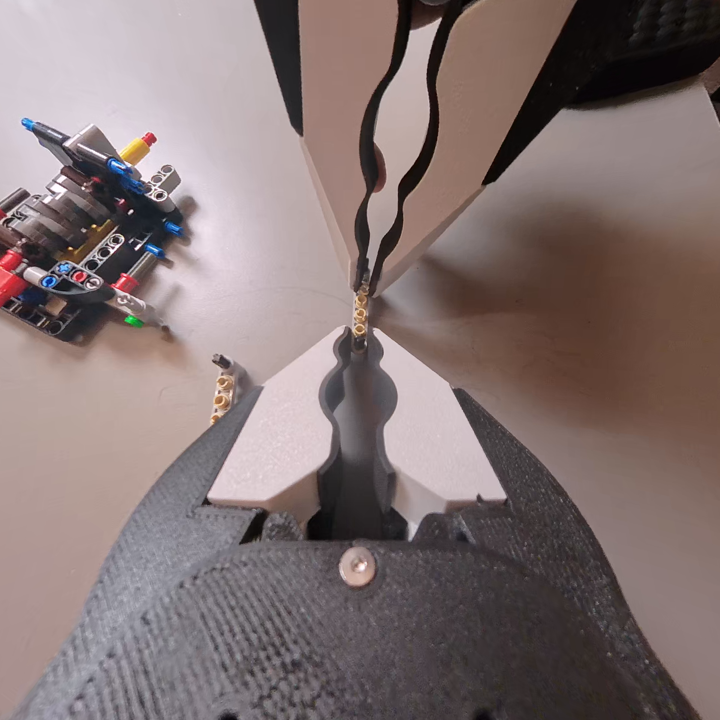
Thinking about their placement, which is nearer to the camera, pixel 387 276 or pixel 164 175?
pixel 387 276

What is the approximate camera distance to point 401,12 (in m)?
0.071

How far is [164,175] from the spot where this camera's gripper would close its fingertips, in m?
0.133

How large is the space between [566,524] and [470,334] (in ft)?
0.362

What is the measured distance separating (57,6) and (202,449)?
352mm

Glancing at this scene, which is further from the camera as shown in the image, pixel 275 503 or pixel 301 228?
pixel 301 228

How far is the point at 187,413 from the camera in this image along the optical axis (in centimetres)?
14.1

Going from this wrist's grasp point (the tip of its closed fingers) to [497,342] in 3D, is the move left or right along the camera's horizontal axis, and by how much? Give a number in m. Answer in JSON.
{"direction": "right", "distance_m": 0.072}

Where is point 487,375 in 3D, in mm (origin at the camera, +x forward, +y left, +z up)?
(153, -65, -8)

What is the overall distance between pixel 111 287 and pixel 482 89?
0.160m

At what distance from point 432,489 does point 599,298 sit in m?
0.168

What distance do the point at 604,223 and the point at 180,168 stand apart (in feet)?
0.843

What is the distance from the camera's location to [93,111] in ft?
0.620

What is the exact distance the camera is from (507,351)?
0.516 ft

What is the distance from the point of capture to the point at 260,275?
0.163 m

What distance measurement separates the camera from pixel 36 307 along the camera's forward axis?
145 mm

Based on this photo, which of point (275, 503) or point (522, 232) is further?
point (522, 232)

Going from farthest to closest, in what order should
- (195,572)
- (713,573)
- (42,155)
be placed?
(42,155)
(713,573)
(195,572)

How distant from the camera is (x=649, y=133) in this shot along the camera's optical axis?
20.6cm

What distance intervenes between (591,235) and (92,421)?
0.283m

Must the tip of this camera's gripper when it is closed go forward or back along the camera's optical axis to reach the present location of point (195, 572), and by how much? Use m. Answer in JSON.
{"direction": "back", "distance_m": 0.103}

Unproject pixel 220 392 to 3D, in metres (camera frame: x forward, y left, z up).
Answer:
(0.133, 0.062, -0.014)

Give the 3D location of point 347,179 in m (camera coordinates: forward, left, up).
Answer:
(0.101, 0.004, 0.060)

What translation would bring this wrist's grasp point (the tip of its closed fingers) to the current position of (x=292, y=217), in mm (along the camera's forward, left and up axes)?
(22, 39, 68)

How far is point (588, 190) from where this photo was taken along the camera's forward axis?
0.622ft

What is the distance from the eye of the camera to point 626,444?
0.479ft

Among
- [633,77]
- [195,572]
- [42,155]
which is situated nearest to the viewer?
[195,572]
